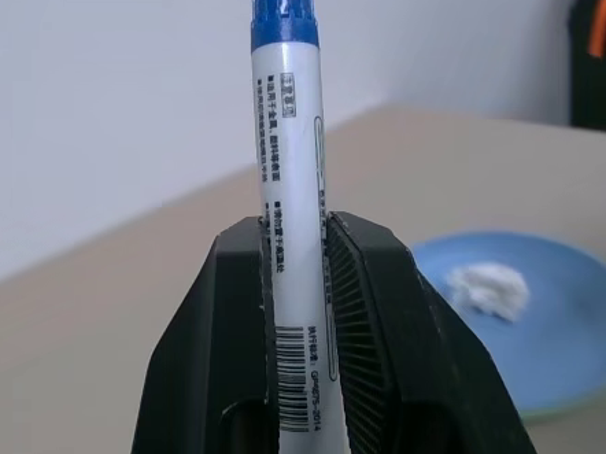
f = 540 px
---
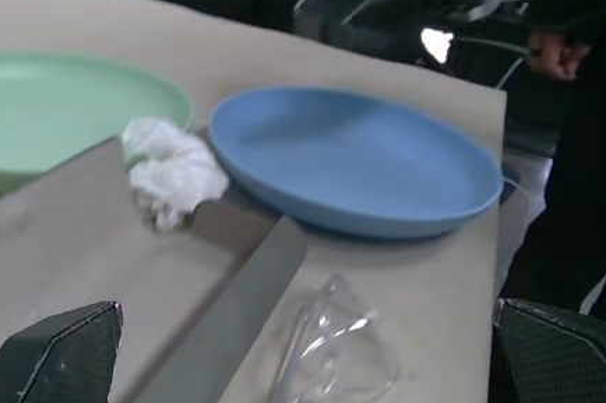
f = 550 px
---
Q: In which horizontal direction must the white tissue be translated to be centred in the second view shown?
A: right
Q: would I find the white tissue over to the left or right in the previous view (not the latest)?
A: right
